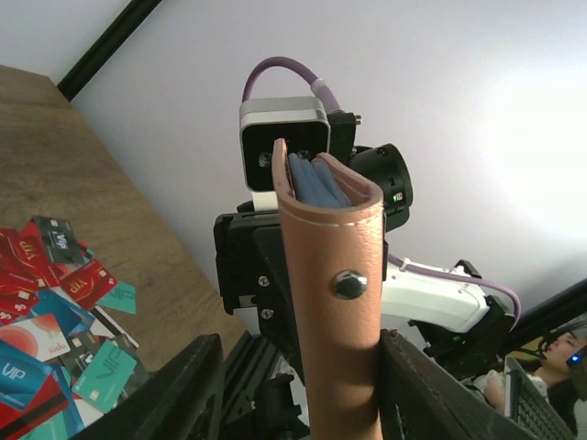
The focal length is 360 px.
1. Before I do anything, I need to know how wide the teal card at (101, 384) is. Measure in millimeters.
I'd estimate 53 mm.
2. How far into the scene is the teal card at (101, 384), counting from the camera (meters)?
About 0.45 m from the camera.
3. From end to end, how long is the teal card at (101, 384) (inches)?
close to 3 in
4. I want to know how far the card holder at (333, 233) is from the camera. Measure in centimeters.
Close to 7 cm.
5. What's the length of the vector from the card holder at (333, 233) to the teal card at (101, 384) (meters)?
Close to 0.50 m.
